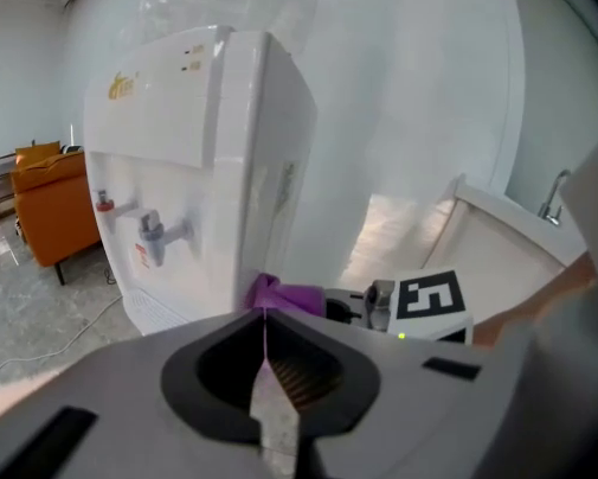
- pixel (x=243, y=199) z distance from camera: 0.12 metres
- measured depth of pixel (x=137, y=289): 0.28 metres
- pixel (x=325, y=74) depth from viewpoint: 0.44 metres
